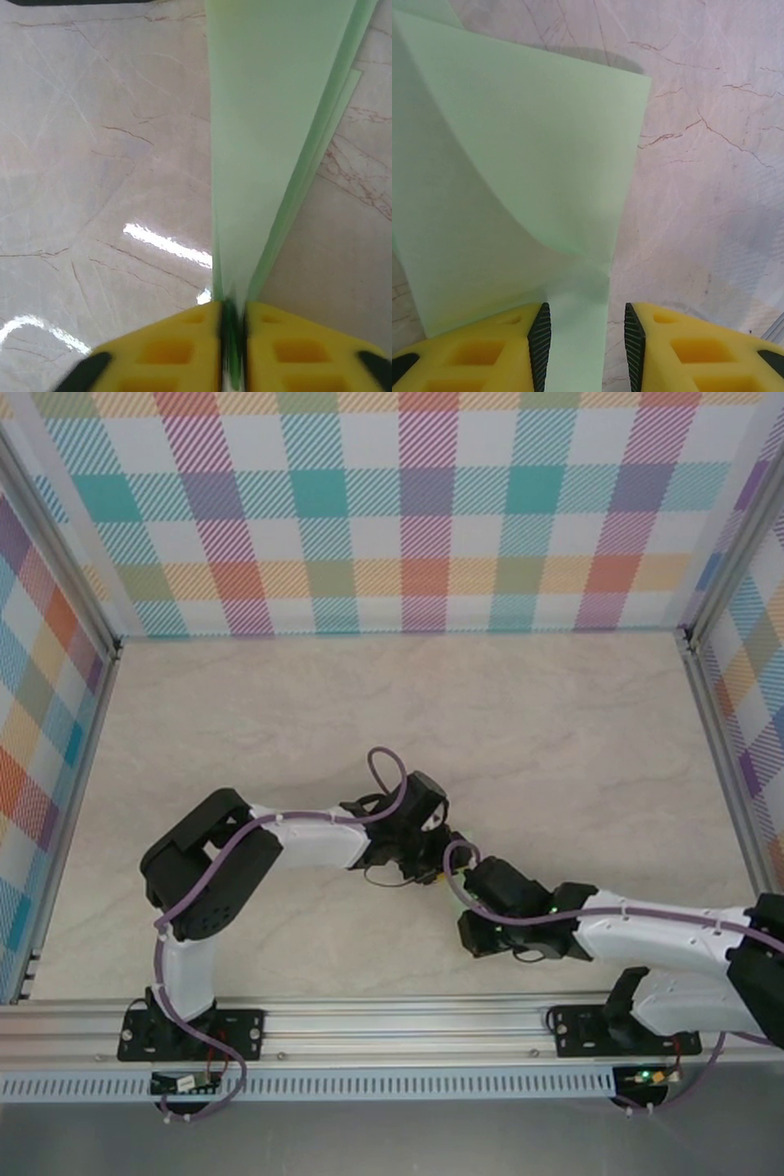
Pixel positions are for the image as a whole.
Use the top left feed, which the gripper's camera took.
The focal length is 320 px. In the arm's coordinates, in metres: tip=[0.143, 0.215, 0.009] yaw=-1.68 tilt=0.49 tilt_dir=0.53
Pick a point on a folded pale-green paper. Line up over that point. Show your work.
Folded pale-green paper: pixel (272, 123)
Spot straight below the gripper: (233, 317)
Error right in the image ≈ 0.011 m
Error up in the image ≈ 0.056 m
Image right, in the arm's axes = (cos(yaw), sin(yaw)) = (cos(-1.68), sin(-1.68)) = (-0.109, -0.994)
Image up, in the arm's axes = (-sin(yaw), cos(yaw)) = (0.994, -0.109)
Move = error right × image right + error up × image up = 0.011 × (-0.109, -0.994) + 0.056 × (0.994, -0.109) = (0.054, -0.017) m
New position = tip + move = (0.143, 0.215) + (0.054, -0.017) = (0.197, 0.198) m
Length of the move = √(0.054² + (-0.017)²) = 0.057 m
Already lined up (within 0.02 m)? 0.057 ≥ 0.02, so no
